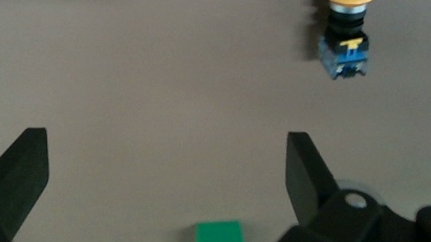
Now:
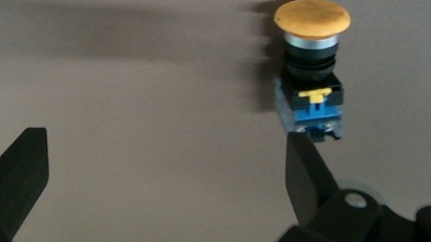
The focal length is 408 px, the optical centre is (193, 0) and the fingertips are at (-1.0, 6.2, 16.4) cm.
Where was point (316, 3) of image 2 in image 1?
out of view
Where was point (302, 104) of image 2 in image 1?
[342, 50]
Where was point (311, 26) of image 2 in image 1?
out of view
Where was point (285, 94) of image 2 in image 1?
[328, 44]
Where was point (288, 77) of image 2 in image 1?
[331, 32]
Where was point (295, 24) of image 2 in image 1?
out of view
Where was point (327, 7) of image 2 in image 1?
out of view
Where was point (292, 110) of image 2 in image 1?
[334, 55]
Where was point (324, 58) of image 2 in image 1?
[357, 19]
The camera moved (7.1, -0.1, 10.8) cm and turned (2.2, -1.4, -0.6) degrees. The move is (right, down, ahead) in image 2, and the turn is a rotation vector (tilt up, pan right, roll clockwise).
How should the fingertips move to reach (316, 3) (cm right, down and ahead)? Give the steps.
In image 1: out of view, so can't triangulate
Depth by eye: about 22.5 cm
Right of the camera = (x - centre x) * depth / focal length = (316 - 193) * 22.5 / 408 = 6.8 cm
Down from the camera = (y - centre y) * depth / focal length = (3 - 0) * 22.5 / 408 = 0.2 cm
From the fingertips = (right, down, depth) - fingertips = (6.8, 0.2, 22.5) - (-1.0, 6.2, 16.4) = (7.8, -6.0, 6.1) cm
If I closed now, would that point be between the fingertips? no
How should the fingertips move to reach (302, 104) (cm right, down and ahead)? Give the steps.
In image 1: (342, 50)
Lens distortion: small
With the camera's turn undone = (342, 50) rotated by (-2.2, 1.4, 0.6) degrees = (354, 68)
Parallax in x = 354 - 302 = 52 px
Pixels from centre = 354 - 193 = 161 px
Depth = (focal length * move right - pixels from centre * move ahead) / parallax = (408 * 7.1 - 161 * 10.8) / 52 = (2896.8 - 1738.8) / 52 = 1158 / 52 = 22.3 cm
Right of the camera = (x - centre x) * depth / focal length = (302 - 193) * 22.3 / 408 = 6.0 cm
Down from the camera = (y - centre y) * depth / focal length = (104 - 0) * 22.3 / 408 = 5.7 cm
From the fingertips = (right, down, depth) - fingertips = (6.0, 5.7, 22.3) - (-1.0, 6.2, 16.4) = (7.0, -0.5, 5.9) cm
If I closed now, would that point be between the fingertips? no
